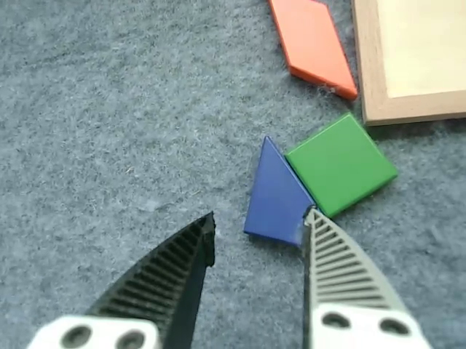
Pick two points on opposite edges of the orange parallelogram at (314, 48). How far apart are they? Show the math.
Actual span ≈ 2.6 cm
Edges: (285, 58), (339, 40)
Apparent span = √((339 − 285)² + (58 − 40)²) = 57 px
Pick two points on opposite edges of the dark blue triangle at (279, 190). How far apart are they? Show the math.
Actual span ≈ 2.6 cm
Edges: (253, 184), (311, 198)
Apparent span = √((311 − 253)² + (198 − 184)²) = 60 px
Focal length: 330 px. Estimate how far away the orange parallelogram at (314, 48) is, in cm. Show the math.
Depth = focal length × actual span / apparent span = 330 × 2.6 / 57 = 15.1 cm
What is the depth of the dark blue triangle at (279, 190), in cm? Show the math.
Depth = focal length × actual span / apparent span = 330 × 2.6 / 60 = 14.3 cm
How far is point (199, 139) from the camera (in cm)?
17.2
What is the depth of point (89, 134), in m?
0.189
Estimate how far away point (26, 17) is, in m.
0.214
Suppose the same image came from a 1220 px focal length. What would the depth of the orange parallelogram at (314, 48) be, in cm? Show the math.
Depth = focal length × actual span / apparent span = 1220 × 2.6 / 57 = 55.6 cm
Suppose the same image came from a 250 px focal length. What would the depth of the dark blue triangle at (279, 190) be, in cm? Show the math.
Depth = focal length × actual span / apparent span = 250 × 2.6 / 60 = 10.8 cm
